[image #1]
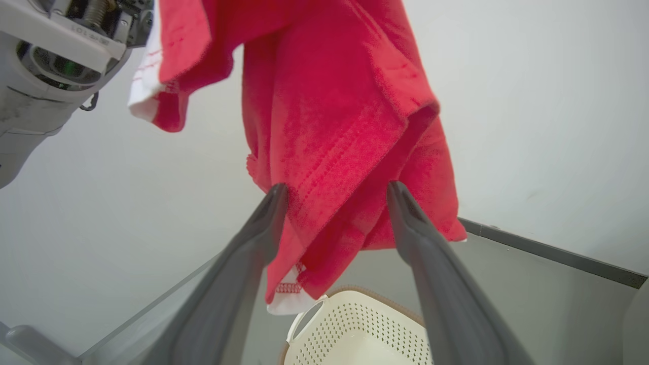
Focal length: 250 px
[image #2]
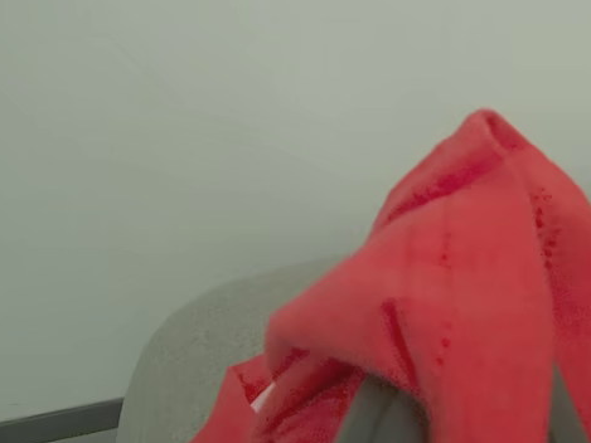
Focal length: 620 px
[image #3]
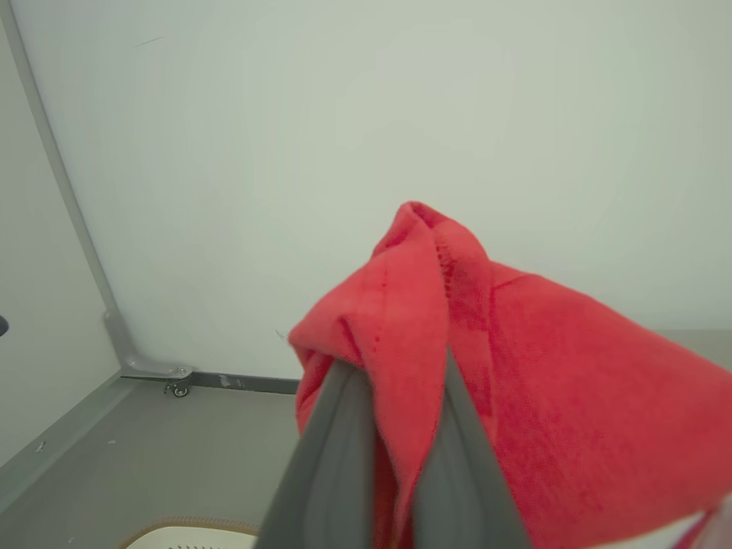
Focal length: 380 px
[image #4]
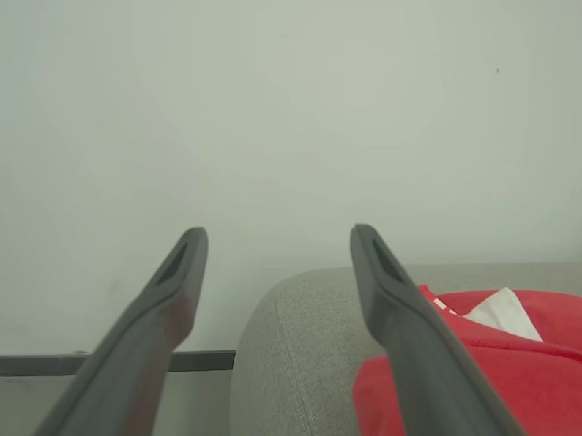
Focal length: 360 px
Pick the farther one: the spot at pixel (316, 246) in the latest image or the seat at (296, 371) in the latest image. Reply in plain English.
Of the spot at pixel (316, 246) in the latest image and the seat at (296, 371) in the latest image, the one sitting further away is the spot at pixel (316, 246) in the latest image.
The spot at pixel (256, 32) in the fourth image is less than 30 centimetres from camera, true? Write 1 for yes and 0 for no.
0
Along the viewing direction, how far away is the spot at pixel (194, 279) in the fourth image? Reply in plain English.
The spot at pixel (194, 279) in the fourth image lies at roughly 9.5 centimetres from the camera.
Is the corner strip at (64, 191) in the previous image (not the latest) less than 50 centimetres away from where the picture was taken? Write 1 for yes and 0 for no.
0
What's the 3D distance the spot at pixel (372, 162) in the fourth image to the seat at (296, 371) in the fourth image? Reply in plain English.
A string stretched from the spot at pixel (372, 162) in the fourth image to the seat at (296, 371) in the fourth image would measure 41.7 centimetres.
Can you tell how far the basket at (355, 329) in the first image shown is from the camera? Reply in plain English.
Along the camera's viewing axis, the basket at (355, 329) in the first image shown is 58.8 centimetres out.
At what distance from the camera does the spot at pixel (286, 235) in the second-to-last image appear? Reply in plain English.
The camera is separated from the spot at pixel (286, 235) in the second-to-last image by 85.3 centimetres.
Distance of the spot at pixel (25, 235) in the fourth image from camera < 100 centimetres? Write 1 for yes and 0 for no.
1
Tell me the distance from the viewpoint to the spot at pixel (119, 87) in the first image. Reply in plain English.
The distance from the camera to the spot at pixel (119, 87) in the first image is 56.9 centimetres.
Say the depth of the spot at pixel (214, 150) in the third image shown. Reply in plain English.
The camera is separated from the spot at pixel (214, 150) in the third image shown by 82.2 centimetres.
